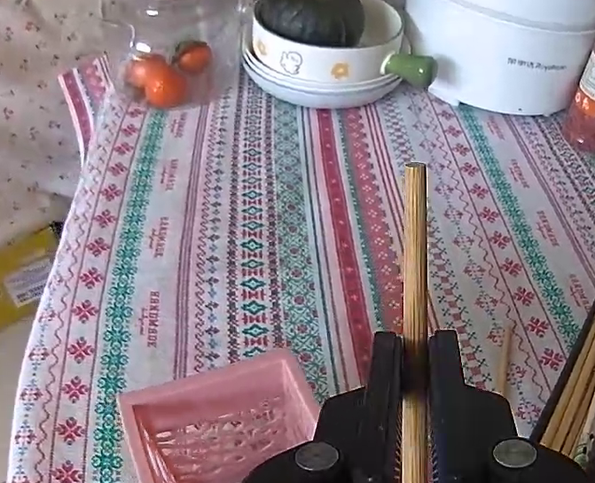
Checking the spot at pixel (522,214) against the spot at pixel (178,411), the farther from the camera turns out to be the spot at pixel (522,214).
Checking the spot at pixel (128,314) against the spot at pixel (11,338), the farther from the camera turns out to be the spot at pixel (11,338).
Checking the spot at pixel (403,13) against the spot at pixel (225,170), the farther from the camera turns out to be the spot at pixel (403,13).
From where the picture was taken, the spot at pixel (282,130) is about 500 millimeters away.
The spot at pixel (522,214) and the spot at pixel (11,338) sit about 677 millimeters from each other.
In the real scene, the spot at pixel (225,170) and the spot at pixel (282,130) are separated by 75 millimeters, point to point.
